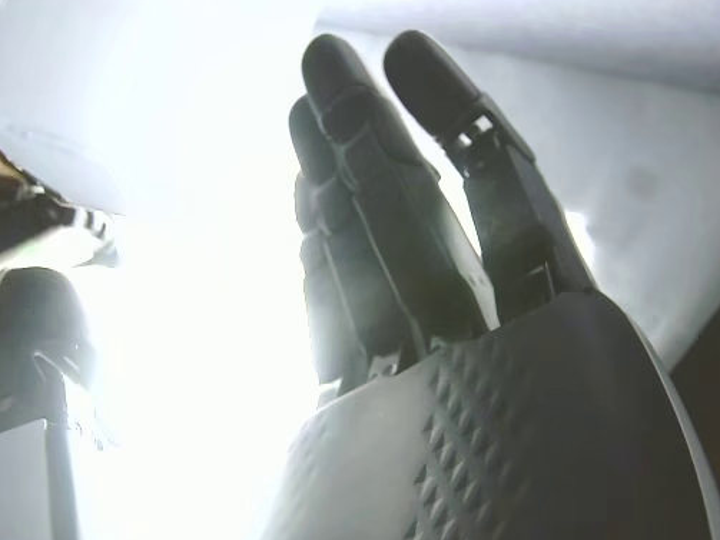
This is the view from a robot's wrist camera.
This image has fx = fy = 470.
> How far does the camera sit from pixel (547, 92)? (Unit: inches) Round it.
13 in
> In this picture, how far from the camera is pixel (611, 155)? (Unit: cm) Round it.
30 cm
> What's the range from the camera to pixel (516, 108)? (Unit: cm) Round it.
33 cm
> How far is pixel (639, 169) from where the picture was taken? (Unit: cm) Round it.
29 cm
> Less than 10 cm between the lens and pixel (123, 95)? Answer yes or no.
no
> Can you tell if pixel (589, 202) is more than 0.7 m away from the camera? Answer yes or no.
no
